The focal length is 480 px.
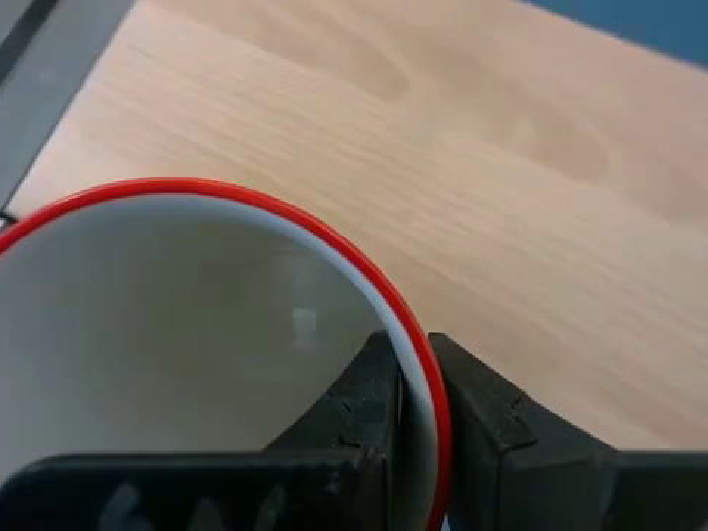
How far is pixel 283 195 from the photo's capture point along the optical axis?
0.214 meters

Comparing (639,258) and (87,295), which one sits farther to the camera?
(639,258)

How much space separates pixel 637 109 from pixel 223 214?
194mm

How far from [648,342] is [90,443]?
0.639 feet

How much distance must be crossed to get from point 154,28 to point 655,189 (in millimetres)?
244

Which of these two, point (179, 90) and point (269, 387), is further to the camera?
point (179, 90)

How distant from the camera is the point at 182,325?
118 millimetres

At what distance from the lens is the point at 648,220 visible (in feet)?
0.642

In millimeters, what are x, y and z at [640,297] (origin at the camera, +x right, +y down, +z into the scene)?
(117, 13, 190)

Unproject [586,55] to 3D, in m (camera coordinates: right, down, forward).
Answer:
(0.105, -0.095, 0.212)

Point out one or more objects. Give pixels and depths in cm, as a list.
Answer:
- cup [216, 339]: 12.2 cm

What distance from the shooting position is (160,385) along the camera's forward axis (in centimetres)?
11.9

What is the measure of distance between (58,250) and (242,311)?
4.2 cm

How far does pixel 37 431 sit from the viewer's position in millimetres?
105

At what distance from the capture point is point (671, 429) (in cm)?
18.1

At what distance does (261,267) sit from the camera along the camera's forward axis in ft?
0.378

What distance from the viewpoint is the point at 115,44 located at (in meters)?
0.238
